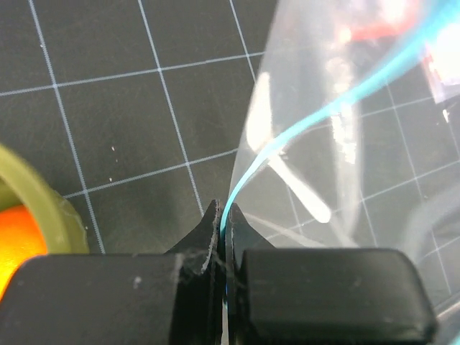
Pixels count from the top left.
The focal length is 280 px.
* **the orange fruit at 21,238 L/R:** left
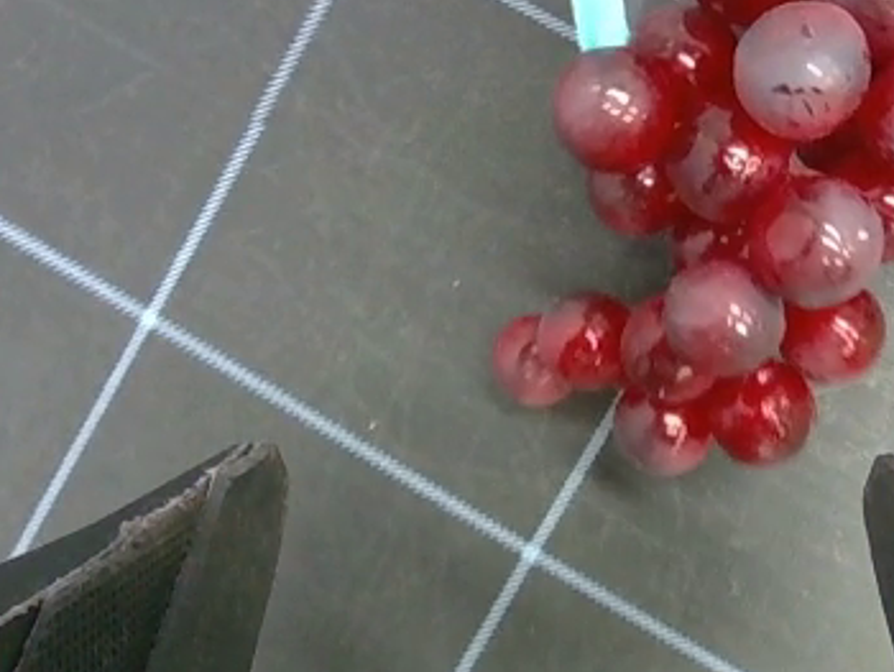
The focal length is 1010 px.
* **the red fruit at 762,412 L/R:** right
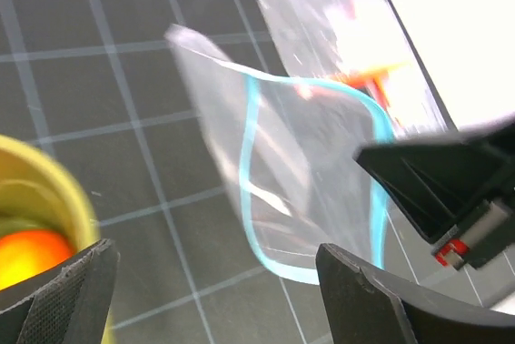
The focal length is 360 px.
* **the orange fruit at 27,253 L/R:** left
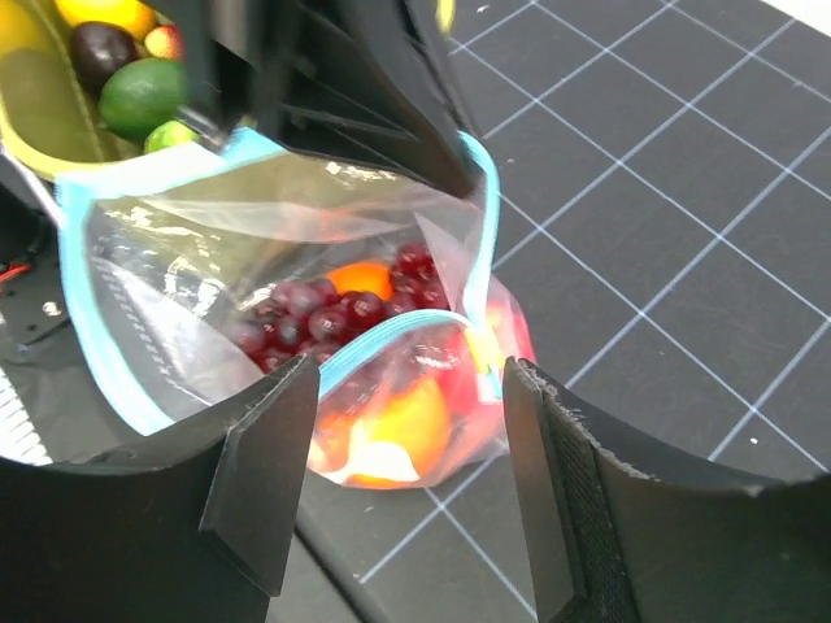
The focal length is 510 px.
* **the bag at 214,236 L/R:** left
